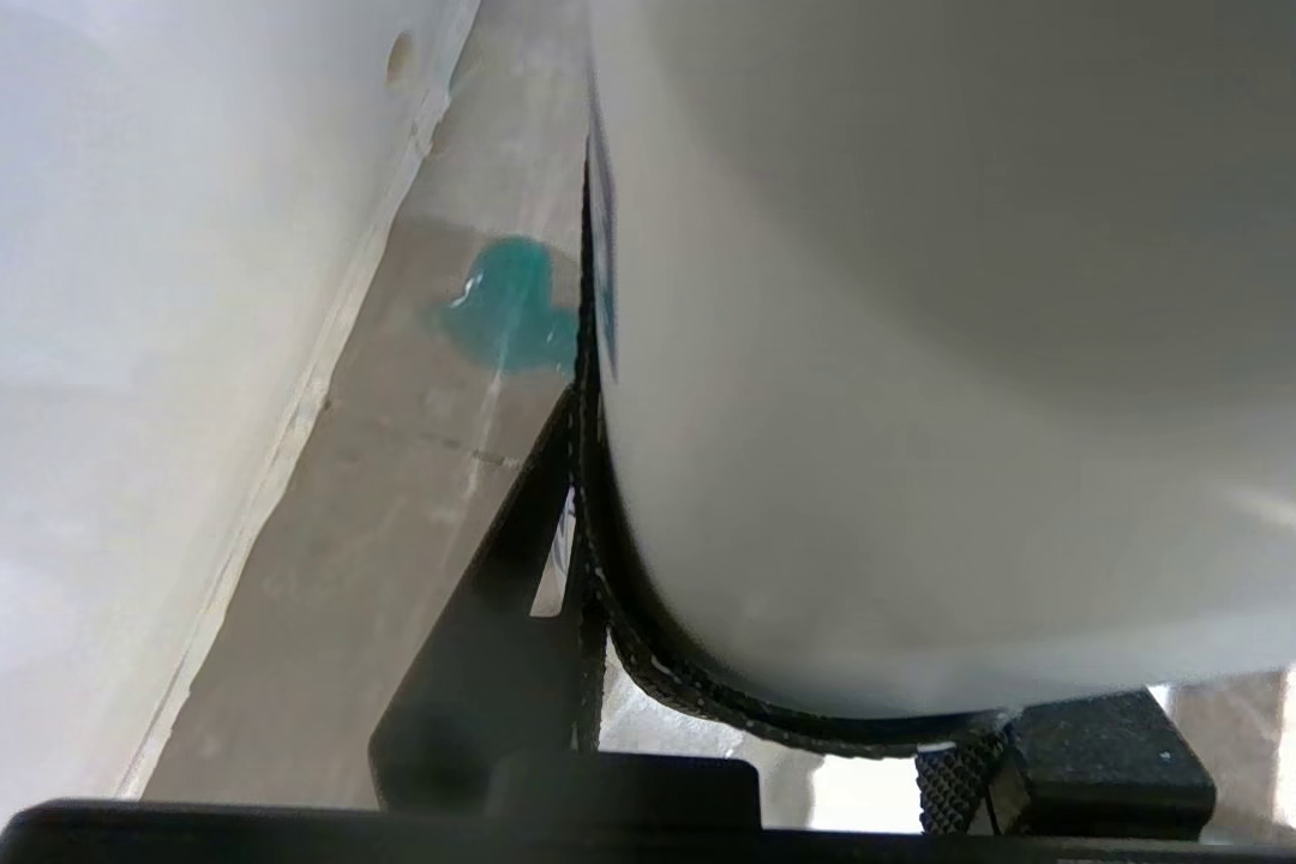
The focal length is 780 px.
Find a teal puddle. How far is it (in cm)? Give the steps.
Position in the image: (509, 318)
Edges: (507, 373), (510, 235)
Span in the image = sqrt((510 - 507)**2 + (373 - 235)**2) = 138 px
Physical span ~ 4.8 cm
Depth = focal length * physical span / span in the image = 780 * 4.8 / 138 = 27.1 cm
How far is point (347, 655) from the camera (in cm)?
22.7
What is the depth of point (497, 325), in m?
0.26
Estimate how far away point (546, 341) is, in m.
0.26
